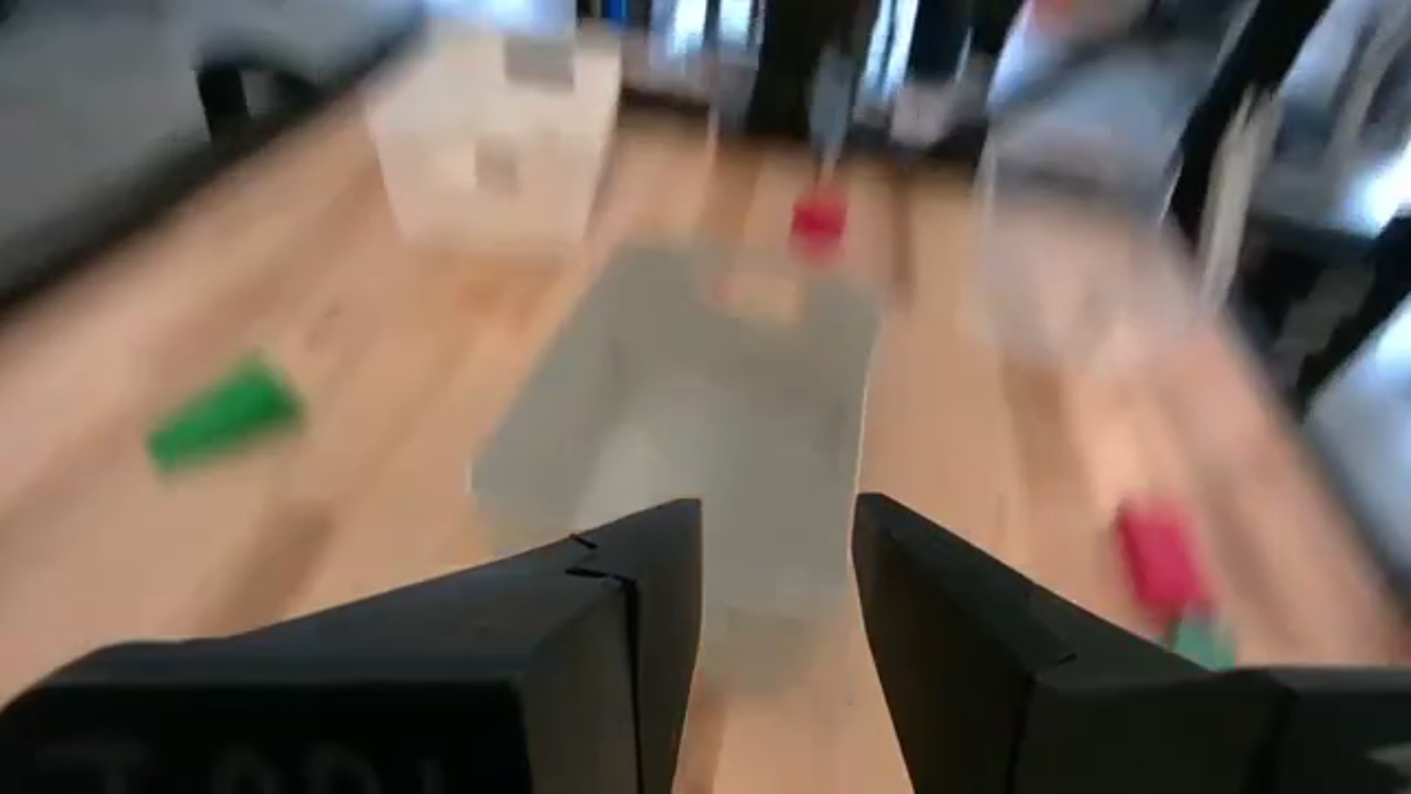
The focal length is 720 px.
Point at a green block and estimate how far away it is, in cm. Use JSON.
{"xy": [248, 406], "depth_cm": 33.1}
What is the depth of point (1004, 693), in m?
0.06
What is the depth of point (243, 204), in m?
0.48
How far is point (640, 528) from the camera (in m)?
0.09
